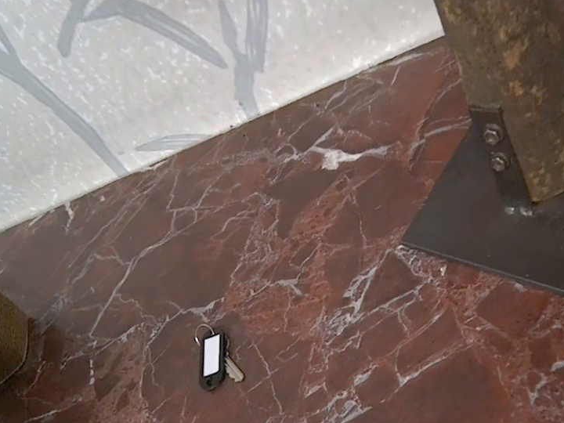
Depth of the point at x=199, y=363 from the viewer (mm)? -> 412 mm
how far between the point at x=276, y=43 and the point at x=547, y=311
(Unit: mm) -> 386 mm
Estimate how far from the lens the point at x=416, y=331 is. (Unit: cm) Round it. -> 32 cm
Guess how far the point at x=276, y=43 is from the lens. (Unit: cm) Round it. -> 57 cm
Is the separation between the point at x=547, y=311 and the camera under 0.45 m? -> Yes
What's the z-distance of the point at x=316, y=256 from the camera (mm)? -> 410 mm
